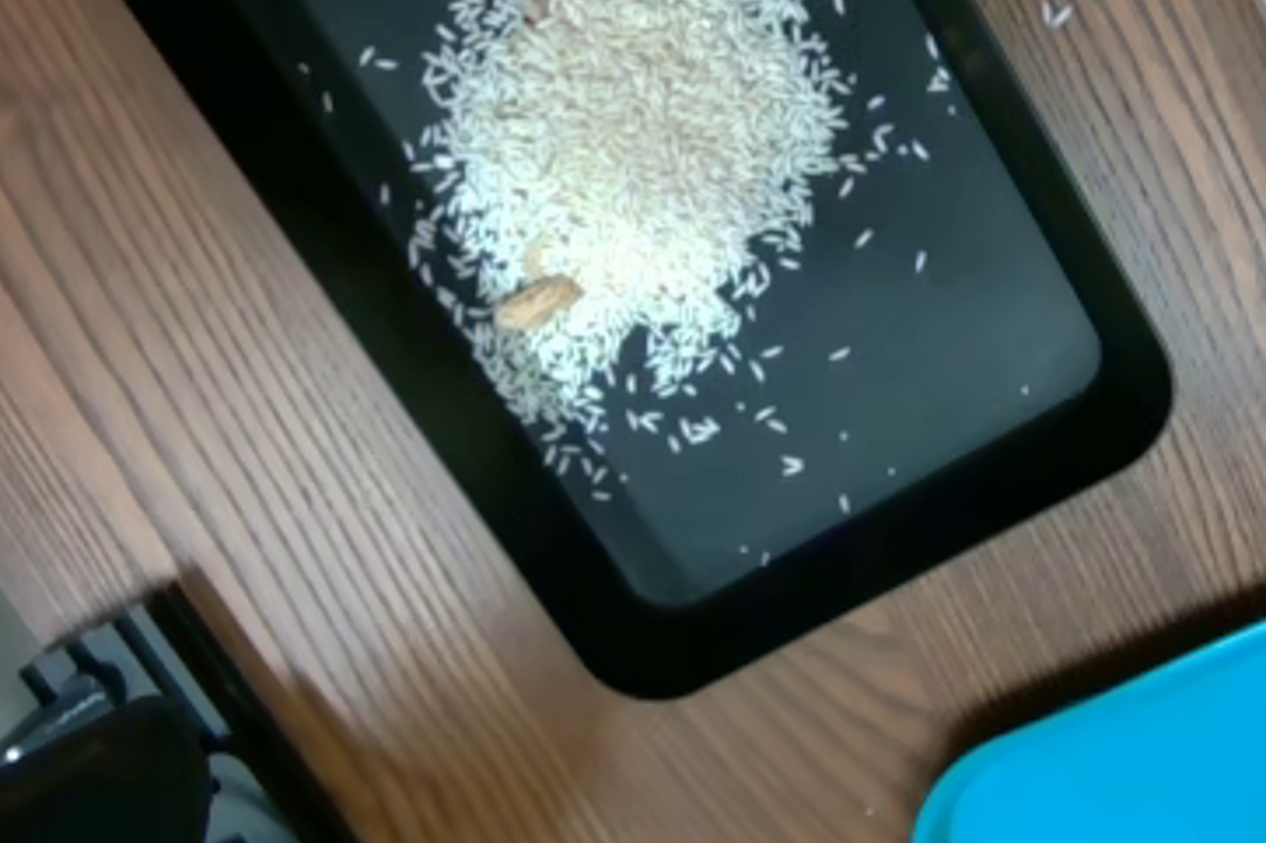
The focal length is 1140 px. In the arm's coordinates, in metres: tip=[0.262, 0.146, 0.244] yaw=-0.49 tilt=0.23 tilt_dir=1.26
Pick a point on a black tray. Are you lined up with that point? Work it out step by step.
Black tray: pixel (994, 397)
Where the gripper would land: (788, 281)
Error right in the image ≈ 0.064 m
Error up in the image ≈ -0.035 m
Image right, in the arm's axes = (cos(yaw), sin(yaw)) = (cos(-0.49), sin(-0.49)) = (0.882, -0.471)
Image up, in the arm's axes = (-sin(yaw), cos(yaw)) = (0.471, 0.882)
Move = error right · image right + error up · image up = 0.064 · (0.882, -0.471) + (-0.035) · (0.471, 0.882) = (0.040, -0.061) m
Target = tip + move = (0.262, 0.146) + (0.040, -0.061) = (0.302, 0.085) m
Length of the move = √(0.040² + (-0.061)²) = 0.073 m
Lined up (within 0.02 m)? 0.073 ≥ 0.02, so no
